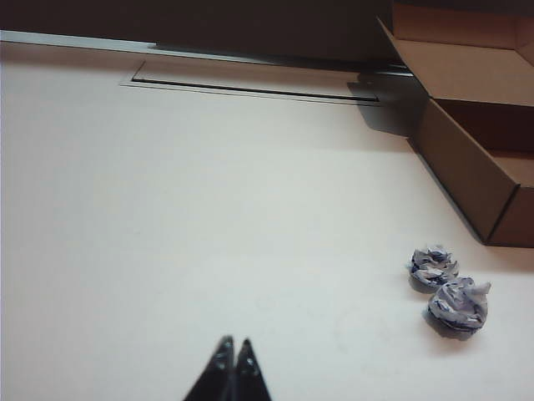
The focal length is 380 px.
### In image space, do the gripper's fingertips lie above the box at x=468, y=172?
no

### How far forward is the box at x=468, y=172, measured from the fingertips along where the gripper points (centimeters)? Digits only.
26.6

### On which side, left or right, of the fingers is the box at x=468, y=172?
right

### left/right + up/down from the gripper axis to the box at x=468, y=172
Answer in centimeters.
19.1 to the right / 7.1 down

